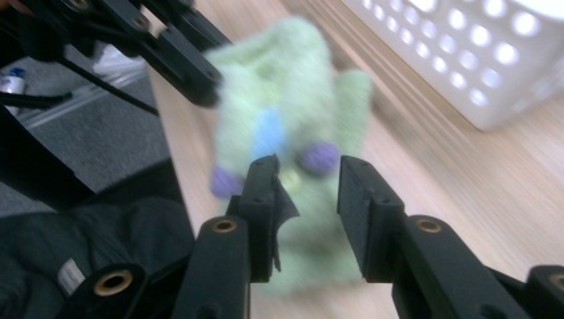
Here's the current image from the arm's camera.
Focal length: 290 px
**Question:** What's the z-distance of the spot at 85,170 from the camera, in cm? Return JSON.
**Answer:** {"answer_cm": 98.6}

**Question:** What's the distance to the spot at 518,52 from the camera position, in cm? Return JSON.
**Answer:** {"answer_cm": 12.2}

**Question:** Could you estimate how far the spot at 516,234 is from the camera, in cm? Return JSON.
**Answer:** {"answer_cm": 14.2}

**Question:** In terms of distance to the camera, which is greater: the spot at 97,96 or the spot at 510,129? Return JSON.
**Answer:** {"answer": "spot at 97,96"}

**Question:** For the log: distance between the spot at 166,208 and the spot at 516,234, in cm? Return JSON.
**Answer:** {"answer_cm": 28.6}

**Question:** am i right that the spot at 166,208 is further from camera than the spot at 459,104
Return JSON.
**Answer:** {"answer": true}

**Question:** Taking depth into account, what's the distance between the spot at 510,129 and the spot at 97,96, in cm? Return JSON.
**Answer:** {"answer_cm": 132.3}

